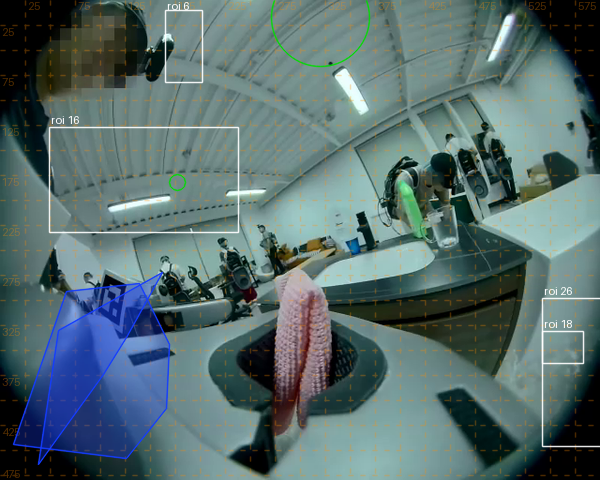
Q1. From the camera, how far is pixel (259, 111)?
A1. About 5.5 feet

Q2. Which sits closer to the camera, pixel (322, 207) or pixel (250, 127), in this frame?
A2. Pixel (250, 127)

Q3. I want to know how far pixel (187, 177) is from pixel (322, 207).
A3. About 11.3 feet

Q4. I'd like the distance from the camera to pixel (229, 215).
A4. About 15.2 feet

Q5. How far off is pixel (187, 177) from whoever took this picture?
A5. About 7.2 feet

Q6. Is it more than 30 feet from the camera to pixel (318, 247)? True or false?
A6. False

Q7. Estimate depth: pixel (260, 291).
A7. About 11.7 feet

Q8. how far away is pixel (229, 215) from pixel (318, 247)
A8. About 10.7 feet

